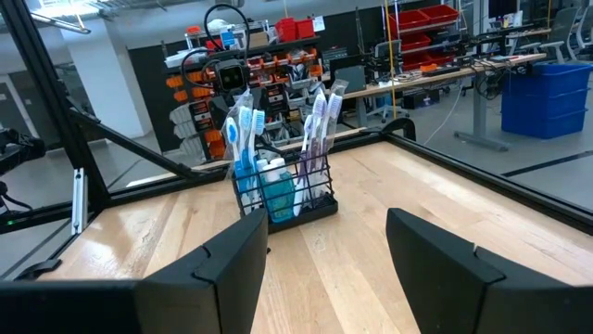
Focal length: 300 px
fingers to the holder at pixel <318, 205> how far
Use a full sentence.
The gap from the gripper tips to the holder is around 378 mm.
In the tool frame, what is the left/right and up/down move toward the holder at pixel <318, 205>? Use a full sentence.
Aligning the claw with the holder at pixel <318, 205> in the gripper's own frame takes 21 mm to the right and 171 mm down.
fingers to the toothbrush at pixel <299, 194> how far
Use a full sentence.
The gap from the gripper tips to the toothbrush at pixel <299, 194> is around 357 mm.
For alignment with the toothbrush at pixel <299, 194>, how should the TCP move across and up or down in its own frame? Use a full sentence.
In the gripper's own frame, pointing the fingers straight at the toothbrush at pixel <299, 194> calls for a shift of 9 mm to the left and 146 mm down.
